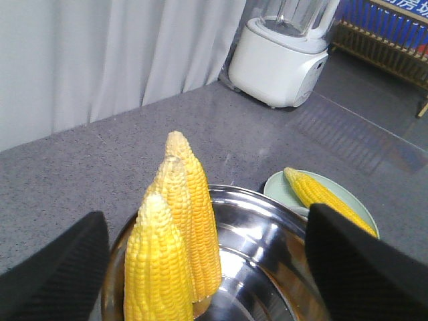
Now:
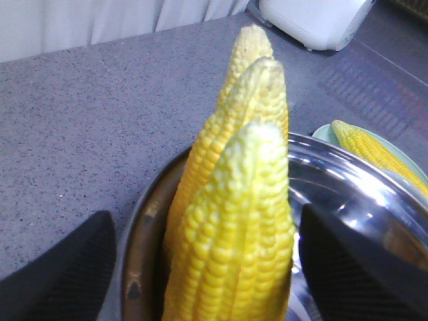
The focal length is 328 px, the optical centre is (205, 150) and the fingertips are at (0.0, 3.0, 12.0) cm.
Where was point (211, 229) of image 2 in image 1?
[137, 246]
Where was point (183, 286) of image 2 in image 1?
[128, 278]
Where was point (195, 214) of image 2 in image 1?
[130, 239]
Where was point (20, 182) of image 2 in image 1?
[36, 235]
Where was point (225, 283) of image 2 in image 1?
[145, 272]
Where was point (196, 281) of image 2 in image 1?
[132, 273]
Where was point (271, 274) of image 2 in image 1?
[167, 266]
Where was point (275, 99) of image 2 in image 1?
[177, 176]
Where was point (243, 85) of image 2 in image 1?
[160, 170]
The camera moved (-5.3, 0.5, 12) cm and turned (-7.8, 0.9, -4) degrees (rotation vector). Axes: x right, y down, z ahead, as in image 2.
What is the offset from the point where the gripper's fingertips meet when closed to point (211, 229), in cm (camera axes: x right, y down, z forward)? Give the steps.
Match in image 1: (137, 246)
Lens distortion: small
Corrected for the turn = (137, 246) rotated by (7.8, -0.9, 4) degrees = (129, 194)
Shift in x = 129 - 211 = -82 px
Pixels from centre = 129 - 205 = -76 px
Depth = (focal length · move right - pixels from centre · move ahead) / shift = (328 · (-5.3) - (-76) · 12) / (-82) = (-1738.4 - (-912)) / (-82) = -826.4 / (-82) = 10.1 cm
Right of the camera = (x - centre x) · depth / focal length = (211 - 205) · 10.1 / 328 = 0.2 cm
Down from the camera = (y - centre y) · depth / focal length = (229 - 150) · 10.1 / 328 = 2.4 cm
From the fingertips = (right, down, depth) - fingertips = (0.2, 2.4, 10.1) - (0.0, 3.0, 12.0) = (0.2, -0.6, -1.9) cm
Would closing now pinch that exact spot? maybe
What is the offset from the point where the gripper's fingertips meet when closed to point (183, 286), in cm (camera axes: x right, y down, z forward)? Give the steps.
Match in image 1: (128, 278)
Lens distortion: small
Corrected for the turn = (128, 278) rotated by (7.8, -0.9, 4) degrees = (119, 224)
Shift in x = 119 - 183 = -64 px
Pixels from centre = 119 - 205 = -86 px
Depth = (focal length · move right - pixels from centre · move ahead) / shift = (328 · (-5.3) - (-86) · 12) / (-64) = (-1738.4 - (-1032)) / (-64) = -706.4 / (-64) = 11.0 cm
Right of the camera = (x - centre x) · depth / focal length = (183 - 205) · 11.0 / 328 = -0.7 cm
Down from the camera = (y - centre y) · depth / focal length = (286 - 150) · 11.0 / 328 = 4.6 cm
From the fingertips = (right, down, depth) - fingertips = (-0.7, 4.6, 11.0) - (0.0, 3.0, 12.0) = (-0.7, 1.6, -1.0) cm
Would closing now pinch that exact spot? maybe
